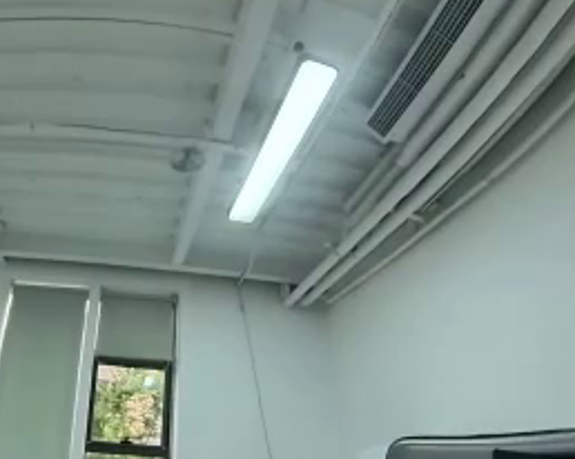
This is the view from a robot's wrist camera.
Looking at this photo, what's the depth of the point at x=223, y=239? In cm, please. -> 337.9 centimetres
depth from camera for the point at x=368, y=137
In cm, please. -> 265.6 centimetres
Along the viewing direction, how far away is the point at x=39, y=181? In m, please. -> 2.280 metres
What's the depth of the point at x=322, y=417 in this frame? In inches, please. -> 129.3 inches
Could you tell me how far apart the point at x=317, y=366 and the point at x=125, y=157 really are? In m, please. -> 2.805 metres
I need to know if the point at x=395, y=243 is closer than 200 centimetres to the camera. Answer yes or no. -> no
